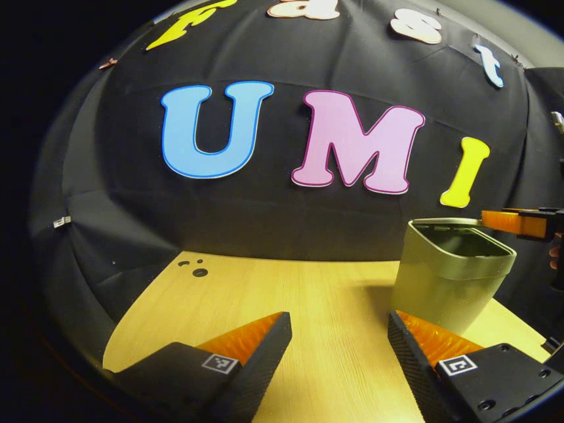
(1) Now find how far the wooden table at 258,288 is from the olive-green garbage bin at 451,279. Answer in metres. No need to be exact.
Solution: 0.50 metres
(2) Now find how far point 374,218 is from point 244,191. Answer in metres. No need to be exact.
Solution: 0.39 metres
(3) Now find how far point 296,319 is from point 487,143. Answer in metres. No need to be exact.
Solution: 0.85 metres
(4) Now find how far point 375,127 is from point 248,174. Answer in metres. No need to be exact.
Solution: 0.36 metres
